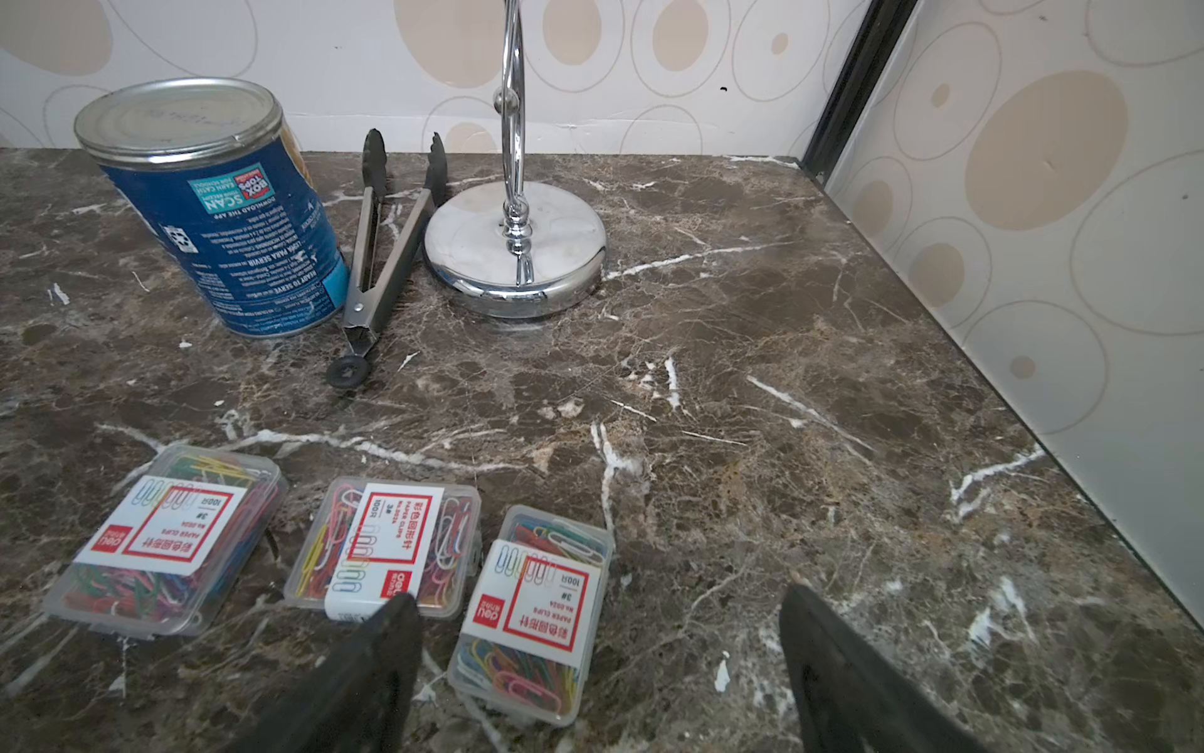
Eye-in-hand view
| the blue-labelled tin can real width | 0.083 m |
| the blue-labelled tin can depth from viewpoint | 0.197 m |
